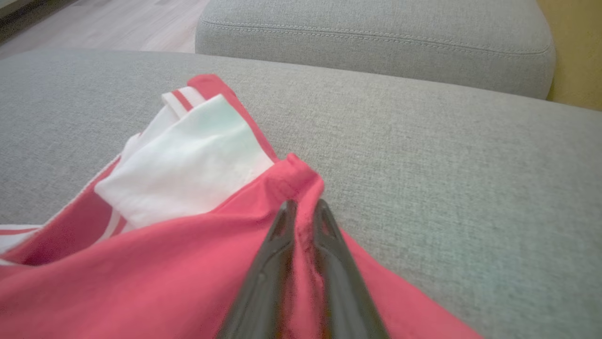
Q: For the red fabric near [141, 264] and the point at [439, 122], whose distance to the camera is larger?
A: the point at [439, 122]
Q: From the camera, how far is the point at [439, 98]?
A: roughly 16.4 cm
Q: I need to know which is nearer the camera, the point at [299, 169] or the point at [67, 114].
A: the point at [299, 169]
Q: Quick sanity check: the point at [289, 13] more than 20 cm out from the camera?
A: yep
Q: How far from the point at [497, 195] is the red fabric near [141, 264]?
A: roughly 15.8 cm
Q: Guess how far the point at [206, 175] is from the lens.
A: roughly 10.0 cm
